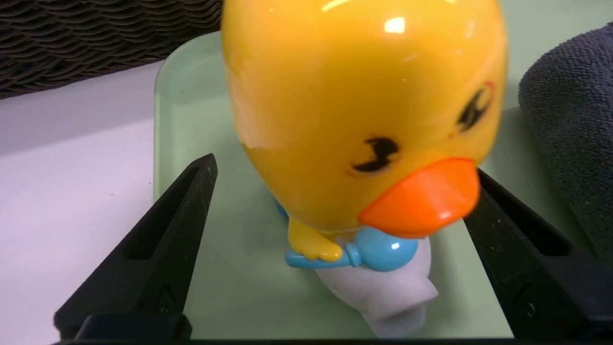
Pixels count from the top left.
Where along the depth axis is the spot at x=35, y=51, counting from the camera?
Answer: 18 cm
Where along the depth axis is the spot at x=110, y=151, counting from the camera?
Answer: 18 cm
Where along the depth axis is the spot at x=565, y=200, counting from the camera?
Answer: 13 cm
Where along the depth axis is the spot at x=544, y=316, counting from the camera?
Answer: 7 cm
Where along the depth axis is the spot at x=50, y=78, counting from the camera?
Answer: 20 cm
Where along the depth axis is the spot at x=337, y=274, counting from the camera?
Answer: 9 cm
